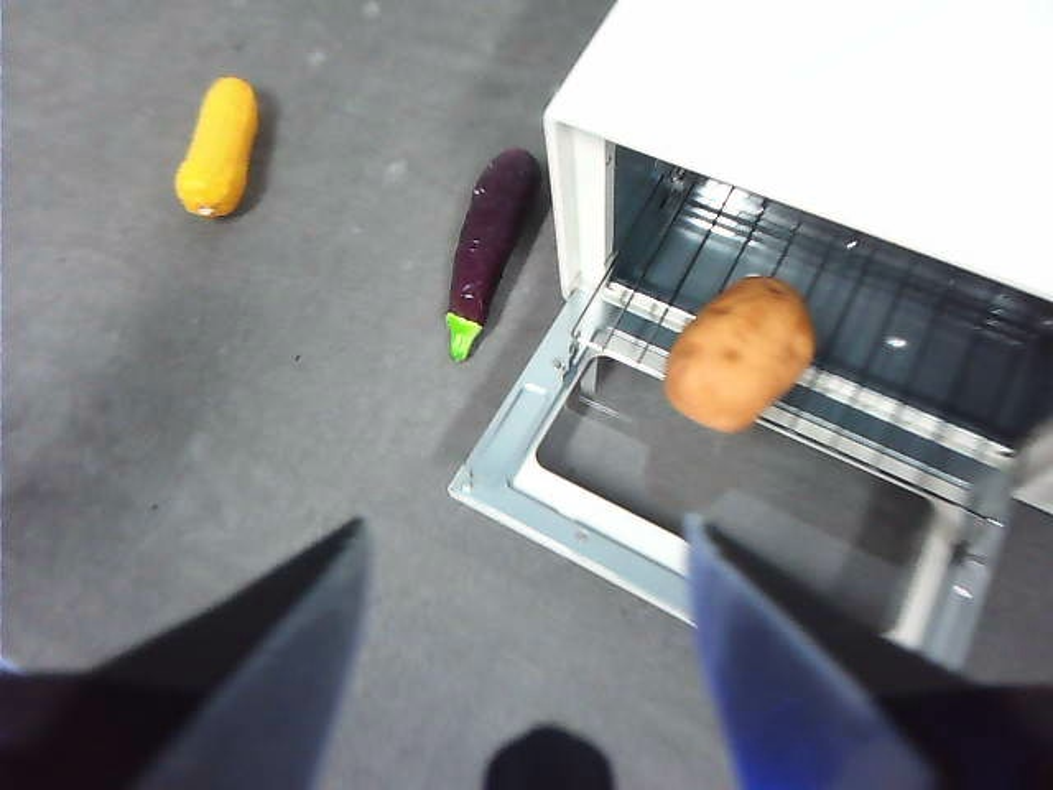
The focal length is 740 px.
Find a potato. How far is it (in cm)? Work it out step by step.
Position in the image: (747, 346)
Edge pixels: (682, 412), (799, 295)
Size in pixels = √((799 − 682)² + (412 − 295)²) = 165 px
Physical size ≈ 8.3 cm
Depth = focal length × physical size ÷ size in pixels = 740 × 8.3 ÷ 165 = 37.2 cm
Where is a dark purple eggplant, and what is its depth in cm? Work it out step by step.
Position in the image: (505, 188)
Edge pixels: (460, 243), (506, 262)
Size in pixels = √((506 − 460)² + (262 − 243)²) = 50 px
Physical size ≈ 3.5 cm
Depth = focal length × physical size ÷ size in pixels = 740 × 3.5 ÷ 50 = 51.8 cm
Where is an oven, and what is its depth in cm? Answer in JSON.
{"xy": [732, 140], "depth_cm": 33.0}
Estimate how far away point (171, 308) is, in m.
0.55
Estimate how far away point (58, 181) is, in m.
0.60
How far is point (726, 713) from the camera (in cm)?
11.6
